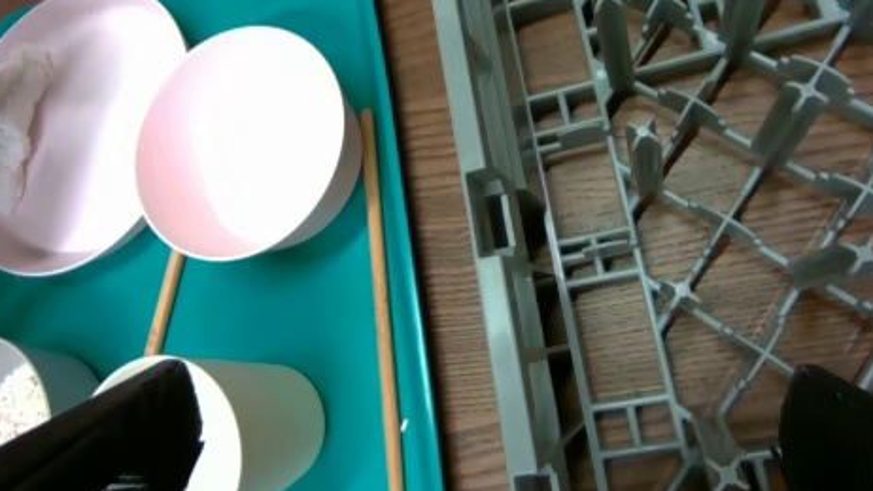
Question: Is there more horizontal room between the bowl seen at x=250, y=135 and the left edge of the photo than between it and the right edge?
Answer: no

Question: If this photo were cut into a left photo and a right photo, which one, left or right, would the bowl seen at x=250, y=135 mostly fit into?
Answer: left

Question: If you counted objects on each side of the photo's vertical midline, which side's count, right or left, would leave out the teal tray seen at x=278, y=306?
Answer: right

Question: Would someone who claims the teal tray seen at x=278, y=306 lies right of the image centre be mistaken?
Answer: yes

